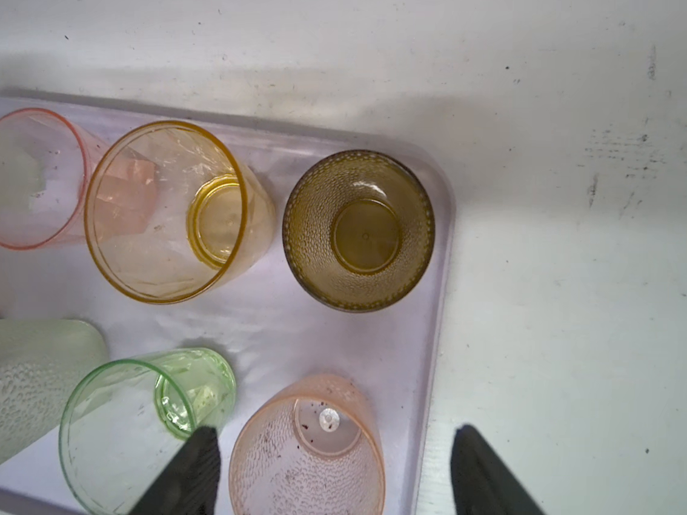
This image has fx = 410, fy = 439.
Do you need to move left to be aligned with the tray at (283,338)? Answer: Yes
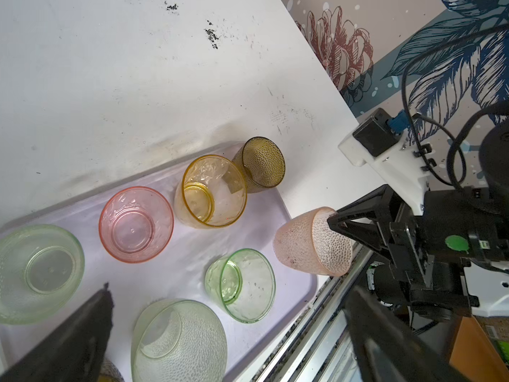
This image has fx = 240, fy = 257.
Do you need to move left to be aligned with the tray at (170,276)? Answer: Yes
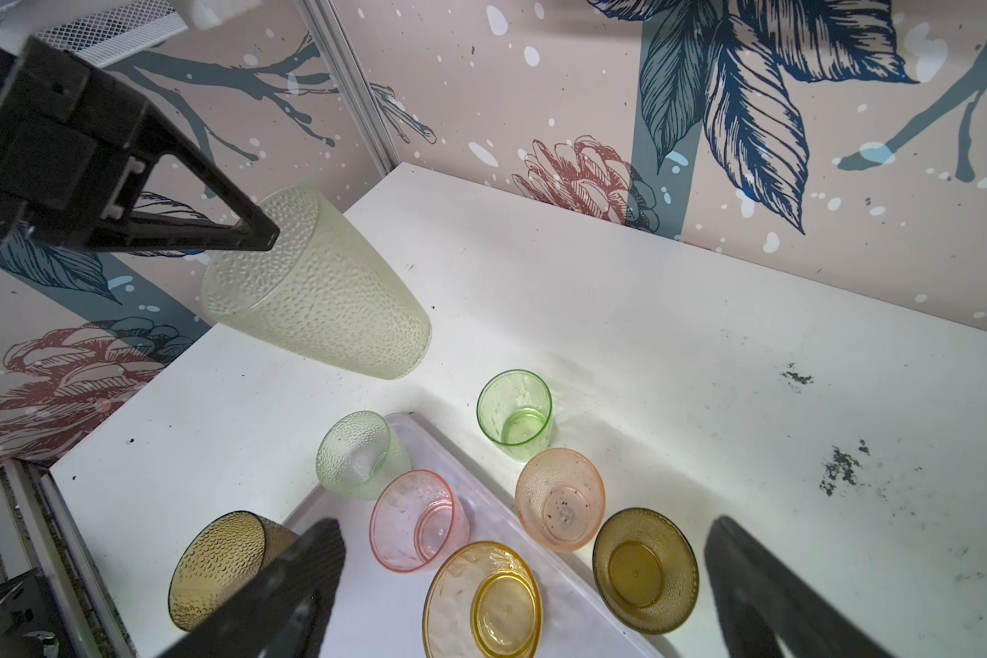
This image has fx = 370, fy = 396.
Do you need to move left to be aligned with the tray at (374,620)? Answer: Yes
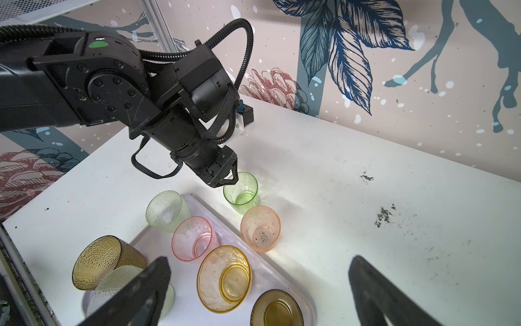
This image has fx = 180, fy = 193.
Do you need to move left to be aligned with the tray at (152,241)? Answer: Yes
